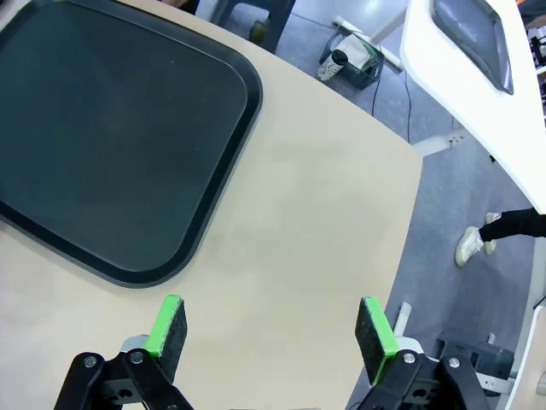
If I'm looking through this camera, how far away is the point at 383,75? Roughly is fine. About 1.57 m
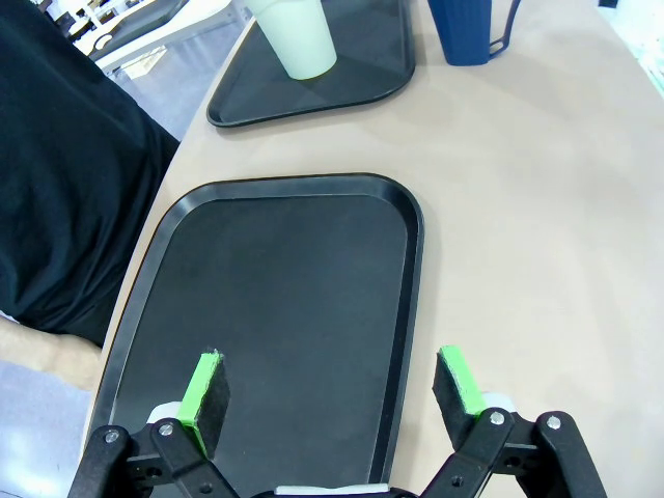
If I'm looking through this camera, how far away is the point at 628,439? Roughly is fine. About 0.17 m
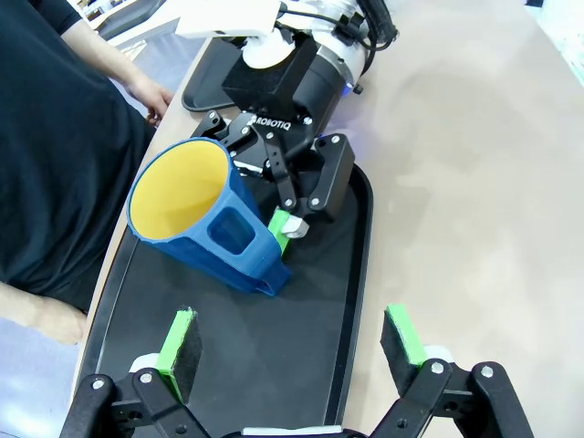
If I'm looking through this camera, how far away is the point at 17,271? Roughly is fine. About 0.34 m
